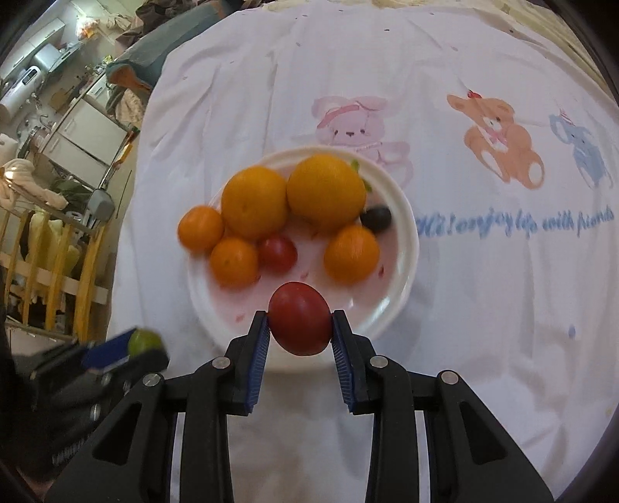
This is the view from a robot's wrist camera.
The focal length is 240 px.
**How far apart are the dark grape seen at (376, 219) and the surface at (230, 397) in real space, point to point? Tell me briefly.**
Just about 14.8 cm.

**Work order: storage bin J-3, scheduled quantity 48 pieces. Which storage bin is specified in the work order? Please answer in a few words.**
Storage bin J-3.

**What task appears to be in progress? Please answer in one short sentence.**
The gripper appears to be picking up or placing a round red item at the plate.

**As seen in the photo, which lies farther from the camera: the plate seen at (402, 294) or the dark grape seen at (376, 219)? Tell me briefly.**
That would be the dark grape.

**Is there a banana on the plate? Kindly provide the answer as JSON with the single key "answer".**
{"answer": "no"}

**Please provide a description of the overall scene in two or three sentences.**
A black two-fingered gripper holds a round red item above a pale plate containing orange fruits, another red item and a small dark one. The plate rests on a white cloth printed with cartoon animals and blue lettering. A cluttered room with cabinets and a yellow wooden chair is visible in the background at the upper left.

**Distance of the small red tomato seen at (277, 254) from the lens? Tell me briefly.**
I'd estimate 18.8 cm.

